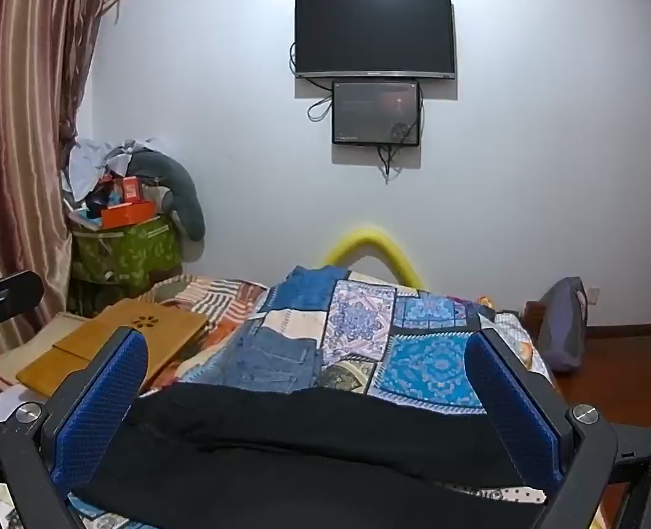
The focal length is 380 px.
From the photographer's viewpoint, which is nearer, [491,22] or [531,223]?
[491,22]

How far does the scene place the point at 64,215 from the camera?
1606mm

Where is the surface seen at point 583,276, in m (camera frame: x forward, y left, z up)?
(1.689, -1.376, -0.099)

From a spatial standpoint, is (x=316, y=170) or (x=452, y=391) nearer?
(x=452, y=391)

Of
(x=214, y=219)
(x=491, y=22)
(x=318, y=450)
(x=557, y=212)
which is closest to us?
(x=318, y=450)

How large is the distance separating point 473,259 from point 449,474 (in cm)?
146.6

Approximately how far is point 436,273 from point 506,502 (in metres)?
1.484

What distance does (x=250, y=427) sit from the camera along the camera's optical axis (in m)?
0.537

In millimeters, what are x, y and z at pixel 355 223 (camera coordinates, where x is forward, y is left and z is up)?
(1842, -147, 200)

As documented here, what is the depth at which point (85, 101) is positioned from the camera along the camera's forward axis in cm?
186.8

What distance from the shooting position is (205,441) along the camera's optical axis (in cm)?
51.5

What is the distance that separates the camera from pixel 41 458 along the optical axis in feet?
0.186

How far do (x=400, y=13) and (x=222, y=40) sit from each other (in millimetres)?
920

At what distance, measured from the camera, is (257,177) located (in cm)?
186.4

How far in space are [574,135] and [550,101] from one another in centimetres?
20.5

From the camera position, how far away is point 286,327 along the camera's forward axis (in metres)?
0.957

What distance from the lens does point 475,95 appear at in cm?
152.9

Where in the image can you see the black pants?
(316, 472)
